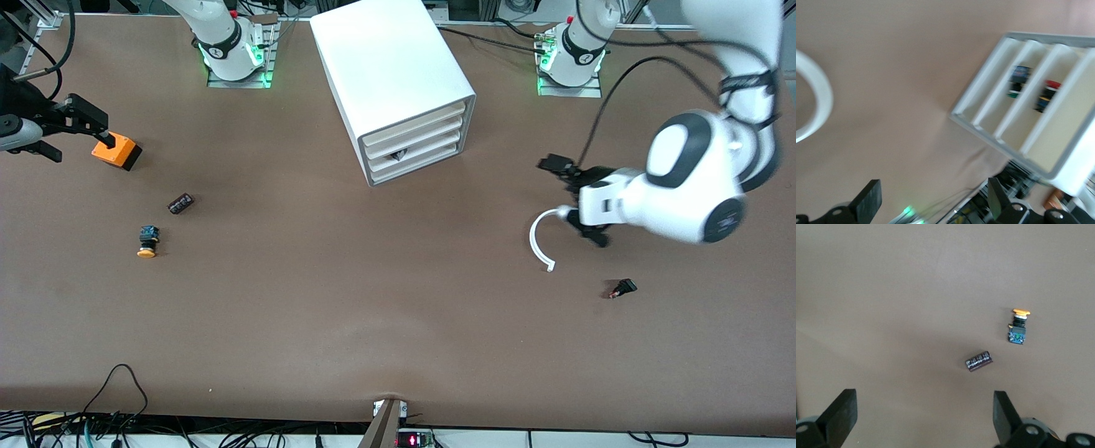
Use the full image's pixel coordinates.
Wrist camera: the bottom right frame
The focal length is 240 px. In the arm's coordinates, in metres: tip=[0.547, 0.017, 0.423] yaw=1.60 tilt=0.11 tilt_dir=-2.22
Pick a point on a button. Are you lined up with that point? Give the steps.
Button: at (1019, 327)
Going straight down, the gripper lands at: (951, 327)
Error right in the picture ≈ 0.159 m
Error up in the picture ≈ 0.001 m
Picture right, in the arm's axes = (cos(yaw), sin(yaw)) = (cos(1.60), sin(1.60)) = (-0.029, 1.000)
Picture up, in the arm's axes = (-sin(yaw), cos(yaw)) = (-1.000, -0.029)
Move = error right · picture right + error up · picture up = 0.159 · (-0.029, 1.000) + 0.001 · (-1.000, -0.029) = (-0.006, 0.159) m
New position = tip + move = (0.547, 0.017) + (-0.006, 0.159) = (0.541, 0.176) m
Length of the move = √((-0.006)² + 0.159²) = 0.159 m
Lined up (within 0.02 m)? 0.159 ≥ 0.02, so no
